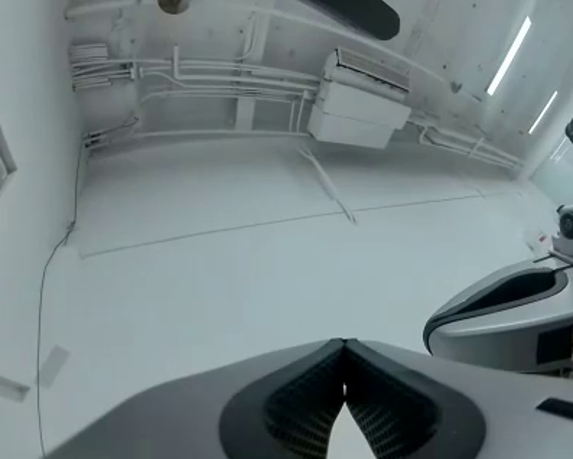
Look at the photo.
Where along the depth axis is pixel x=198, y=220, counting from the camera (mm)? 1299
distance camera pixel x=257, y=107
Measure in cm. 188.0
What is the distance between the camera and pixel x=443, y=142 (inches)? 86.3
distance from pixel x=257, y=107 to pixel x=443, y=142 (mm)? 2265
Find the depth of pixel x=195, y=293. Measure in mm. 997
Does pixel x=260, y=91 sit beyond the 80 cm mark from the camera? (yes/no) Yes.
